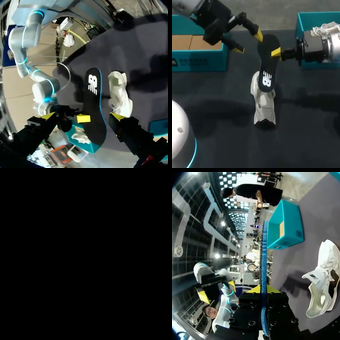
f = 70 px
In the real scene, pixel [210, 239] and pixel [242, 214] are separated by 12.8 feet, point to point.
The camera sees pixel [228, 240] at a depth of 24.4 feet.
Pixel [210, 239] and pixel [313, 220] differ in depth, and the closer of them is pixel [313, 220].
